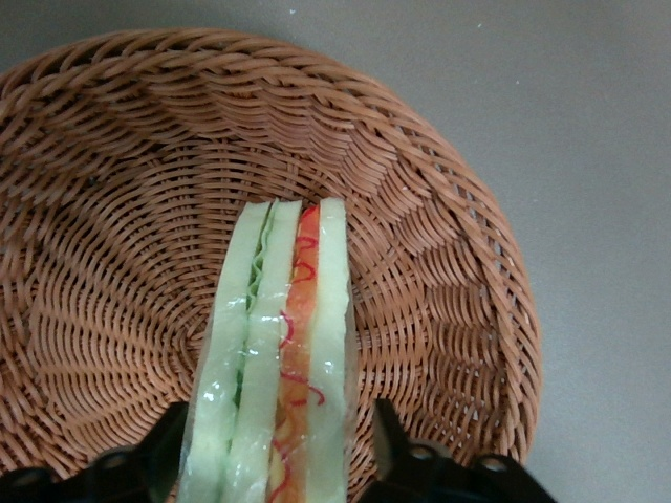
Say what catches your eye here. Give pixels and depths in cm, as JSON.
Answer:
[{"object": "sandwich", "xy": [279, 347], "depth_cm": 14.0}]

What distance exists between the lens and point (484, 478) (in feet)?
0.339

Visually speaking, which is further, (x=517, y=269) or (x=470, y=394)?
(x=470, y=394)

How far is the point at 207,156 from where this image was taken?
0.650ft

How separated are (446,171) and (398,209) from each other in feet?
0.115

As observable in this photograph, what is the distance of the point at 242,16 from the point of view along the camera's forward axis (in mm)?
202

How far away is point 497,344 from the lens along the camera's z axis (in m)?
0.175

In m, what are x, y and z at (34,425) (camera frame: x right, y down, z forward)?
(-0.162, 0.090, 0.215)

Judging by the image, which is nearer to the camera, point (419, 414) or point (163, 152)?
point (163, 152)

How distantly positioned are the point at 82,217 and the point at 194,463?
0.467 ft

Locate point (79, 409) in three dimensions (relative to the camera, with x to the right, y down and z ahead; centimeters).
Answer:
(-14.3, 8.4, 22.4)

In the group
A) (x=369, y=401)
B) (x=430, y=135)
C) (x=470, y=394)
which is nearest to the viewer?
(x=430, y=135)

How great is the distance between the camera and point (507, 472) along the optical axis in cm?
10.2

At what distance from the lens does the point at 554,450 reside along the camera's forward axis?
0.244 m

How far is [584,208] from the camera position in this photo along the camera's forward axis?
21.8 centimetres

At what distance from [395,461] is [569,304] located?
16.3 cm

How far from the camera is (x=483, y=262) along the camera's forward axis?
0.537ft
